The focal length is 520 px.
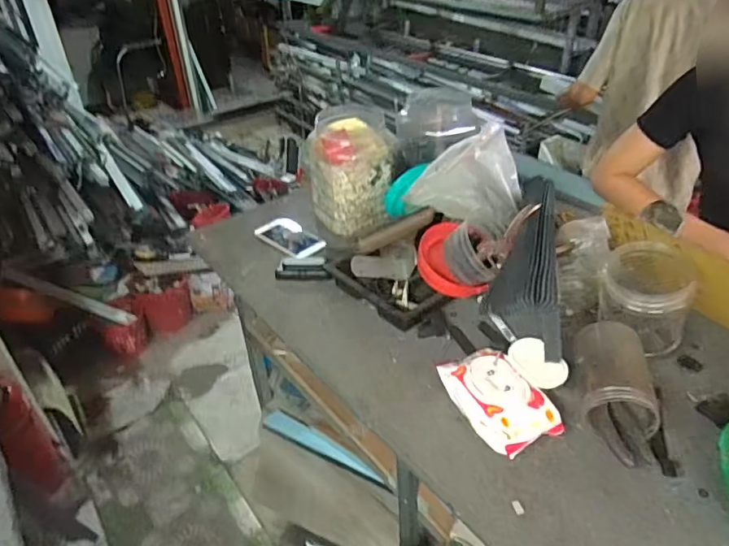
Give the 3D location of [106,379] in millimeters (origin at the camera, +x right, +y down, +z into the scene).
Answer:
(-1050, 436, 2112)

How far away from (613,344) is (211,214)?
2.13 m

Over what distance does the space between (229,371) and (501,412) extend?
1678mm

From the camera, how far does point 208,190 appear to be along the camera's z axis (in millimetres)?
2519

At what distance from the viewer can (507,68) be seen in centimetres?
267.0

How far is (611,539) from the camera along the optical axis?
567 millimetres

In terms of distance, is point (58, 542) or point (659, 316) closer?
point (659, 316)

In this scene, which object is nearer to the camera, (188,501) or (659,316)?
(659,316)

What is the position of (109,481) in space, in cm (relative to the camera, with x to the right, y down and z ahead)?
(-88.6, 72.5, 179.8)

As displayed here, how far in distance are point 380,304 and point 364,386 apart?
0.15 m

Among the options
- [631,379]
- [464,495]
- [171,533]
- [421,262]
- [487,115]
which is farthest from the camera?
[487,115]

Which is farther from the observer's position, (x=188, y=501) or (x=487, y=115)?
(x=487, y=115)

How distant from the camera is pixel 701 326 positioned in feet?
2.60

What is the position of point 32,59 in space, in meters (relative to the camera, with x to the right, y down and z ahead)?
(-1.020, -0.657, 1.594)

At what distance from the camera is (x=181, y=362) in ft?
7.24

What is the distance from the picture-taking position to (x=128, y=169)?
228.7cm

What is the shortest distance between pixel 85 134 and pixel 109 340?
84.6cm

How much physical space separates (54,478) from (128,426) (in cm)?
47.7

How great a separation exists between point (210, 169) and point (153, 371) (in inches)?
42.32

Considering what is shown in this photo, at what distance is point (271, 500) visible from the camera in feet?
4.65

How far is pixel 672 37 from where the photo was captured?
1331 mm

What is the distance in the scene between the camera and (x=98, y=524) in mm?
1667

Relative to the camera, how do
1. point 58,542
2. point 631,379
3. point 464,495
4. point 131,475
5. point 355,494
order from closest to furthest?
point 464,495 < point 631,379 < point 355,494 < point 58,542 < point 131,475
